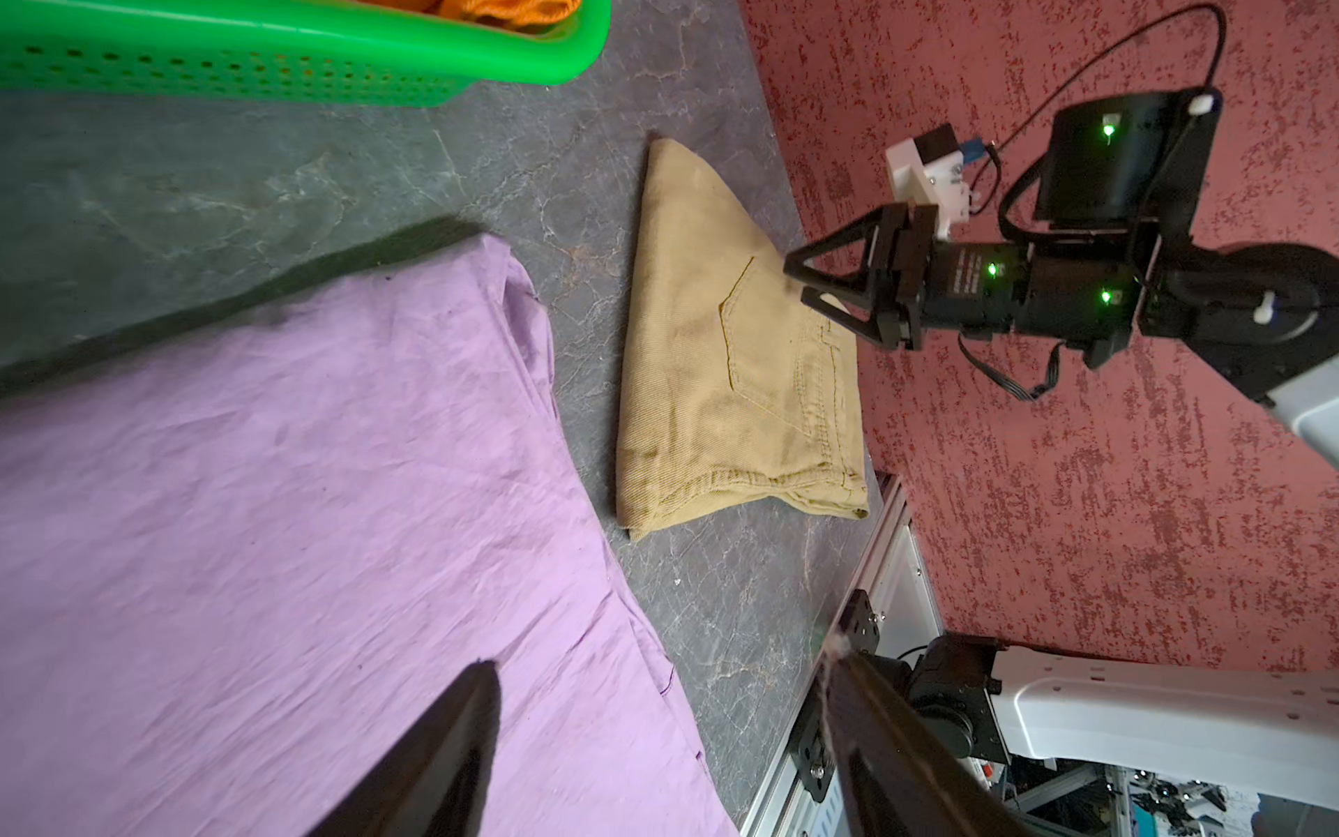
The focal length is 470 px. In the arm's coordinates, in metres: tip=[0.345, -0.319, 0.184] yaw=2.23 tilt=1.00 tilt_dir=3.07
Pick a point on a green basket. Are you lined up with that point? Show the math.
Green basket: pixel (309, 50)
Where the gripper would land if it went straight down: (408, 600)
Error right in the picture ≈ -0.066 m
Error up in the picture ≈ 0.155 m
Picture right, in the arm's axes = (cos(yaw), sin(yaw)) = (cos(2.23), sin(2.23)) = (-0.612, 0.790)
Picture up, in the arm's axes = (-sin(yaw), cos(yaw)) = (-0.790, -0.612)
Move = error right × picture right + error up × picture up = -0.066 × (-0.612, 0.790) + 0.155 × (-0.790, -0.612) = (-0.082, -0.147) m
Target = tip + move = (0.345, -0.319) + (-0.082, -0.147) = (0.263, -0.466) m
Length of the move = √((-0.082)² + (-0.147)²) = 0.168 m
Lined up (within 0.02 m)? 0.168 ≥ 0.02, so no
